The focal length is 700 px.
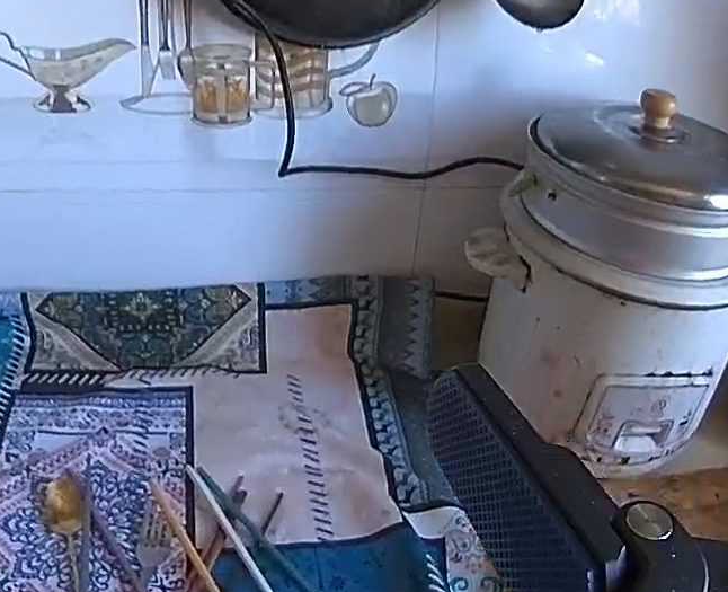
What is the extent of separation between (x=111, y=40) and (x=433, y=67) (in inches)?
11.68

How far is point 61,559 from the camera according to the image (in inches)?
18.49

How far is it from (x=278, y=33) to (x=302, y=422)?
13.32 inches

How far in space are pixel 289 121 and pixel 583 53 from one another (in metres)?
0.31

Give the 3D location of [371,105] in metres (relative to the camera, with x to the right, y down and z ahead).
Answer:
(0.011, -0.173, 0.631)

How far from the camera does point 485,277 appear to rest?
756 mm

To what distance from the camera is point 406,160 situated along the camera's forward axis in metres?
0.67

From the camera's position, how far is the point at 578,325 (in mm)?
527

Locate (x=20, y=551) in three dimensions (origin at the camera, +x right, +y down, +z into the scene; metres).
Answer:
(-0.244, 0.207, 0.464)

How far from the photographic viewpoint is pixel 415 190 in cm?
68.6

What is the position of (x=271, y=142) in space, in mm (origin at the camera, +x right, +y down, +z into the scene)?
(-85, -142, 631)

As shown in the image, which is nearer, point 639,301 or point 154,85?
point 639,301

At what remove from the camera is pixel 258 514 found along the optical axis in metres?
0.54

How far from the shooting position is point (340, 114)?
63.0 cm

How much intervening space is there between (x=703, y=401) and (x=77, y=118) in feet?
2.05

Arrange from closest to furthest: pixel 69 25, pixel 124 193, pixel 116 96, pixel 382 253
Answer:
pixel 69 25 < pixel 116 96 < pixel 124 193 < pixel 382 253

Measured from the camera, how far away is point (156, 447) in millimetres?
590

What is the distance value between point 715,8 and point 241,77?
1.725 feet

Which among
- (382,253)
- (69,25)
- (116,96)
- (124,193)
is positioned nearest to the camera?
(69,25)

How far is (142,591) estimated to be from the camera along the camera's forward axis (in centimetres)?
45.4

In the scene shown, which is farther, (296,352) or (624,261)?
(296,352)

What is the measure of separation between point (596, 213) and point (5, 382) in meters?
0.56
